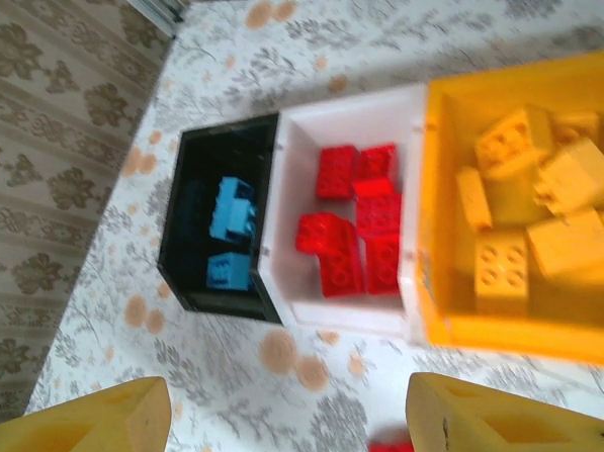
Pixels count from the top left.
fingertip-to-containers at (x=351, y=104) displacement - 0.05 m to the right, 0.04 m up, 0.25 m forward
